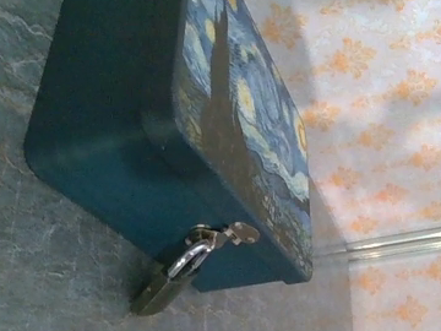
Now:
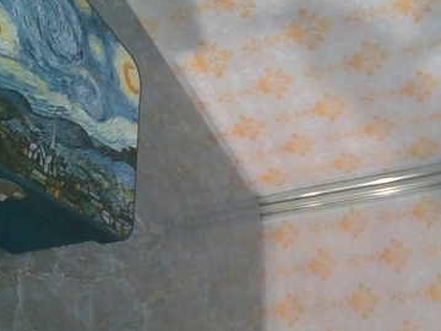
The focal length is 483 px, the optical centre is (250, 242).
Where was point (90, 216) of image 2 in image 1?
[293, 259]
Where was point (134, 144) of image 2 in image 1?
[307, 195]
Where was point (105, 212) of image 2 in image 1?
[300, 256]
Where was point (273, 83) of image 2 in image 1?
[374, 137]
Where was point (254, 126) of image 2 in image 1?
[350, 176]
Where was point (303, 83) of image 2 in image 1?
[403, 137]
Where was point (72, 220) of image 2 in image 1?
[280, 262]
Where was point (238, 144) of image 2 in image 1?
[332, 193]
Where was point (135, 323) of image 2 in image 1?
out of view
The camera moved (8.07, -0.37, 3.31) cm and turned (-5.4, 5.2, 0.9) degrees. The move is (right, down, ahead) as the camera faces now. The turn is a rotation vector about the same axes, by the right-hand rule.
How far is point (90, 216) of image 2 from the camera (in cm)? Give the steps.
Match in image 1: (293, 259)
Lens distortion: small
Without the rotation = (293, 259) rotated by (5.4, -5.2, -0.9) degrees = (249, 213)
Parallax in x = 249 − 90 = 159 px
Pixels from centre = 249 − 250 = -1 px
Depth = (focal length × move right − pixels from centre × move ahead) ÷ parallax = (483 × 8.07 − (-1) × 3.31) ÷ 159 = (3897.81 − (-3.31)) ÷ 159 = 3901.12 ÷ 159 = 24.5 cm
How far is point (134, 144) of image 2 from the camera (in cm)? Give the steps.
Match in image 1: (307, 195)
Lens distortion: small
Without the rotation = (307, 195) rotated by (5.4, -5.2, -0.9) degrees = (262, 148)
Parallax in x = 262 − 134 = 128 px
Pixels from centre = 262 − 250 = 12 px
Depth = (focal length × move right − pixels from centre × move ahead) ÷ parallax = (483 × 8.07 − 12 × 3.31) ÷ 128 = (3897.81 − 39.72) ÷ 128 = 3858.09 ÷ 128 = 30.1 cm
